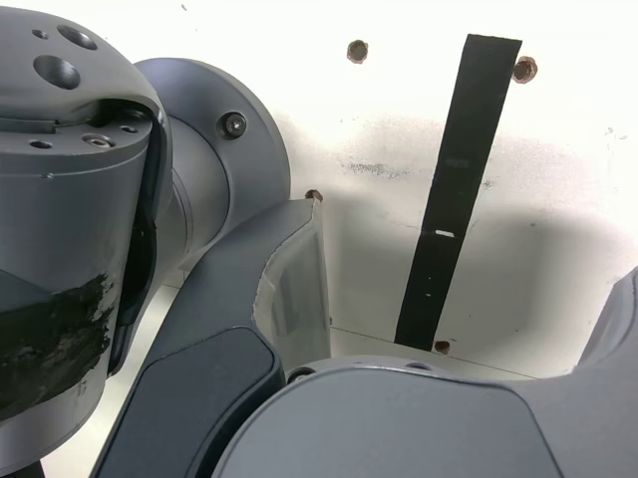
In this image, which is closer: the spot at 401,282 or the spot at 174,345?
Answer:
The spot at 174,345
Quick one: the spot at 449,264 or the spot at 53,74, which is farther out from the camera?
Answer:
The spot at 449,264
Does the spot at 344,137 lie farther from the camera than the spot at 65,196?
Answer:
Yes
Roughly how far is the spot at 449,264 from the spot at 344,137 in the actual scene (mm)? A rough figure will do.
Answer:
Around 77 mm
